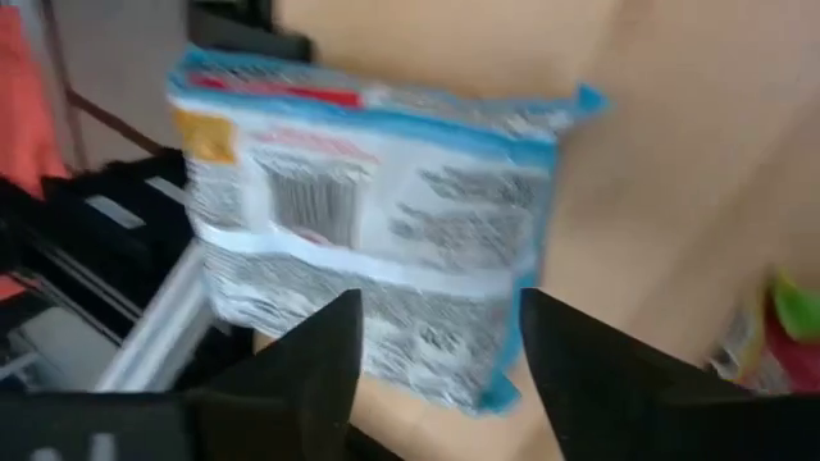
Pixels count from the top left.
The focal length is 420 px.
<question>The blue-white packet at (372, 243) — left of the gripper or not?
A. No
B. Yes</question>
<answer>B. Yes</answer>
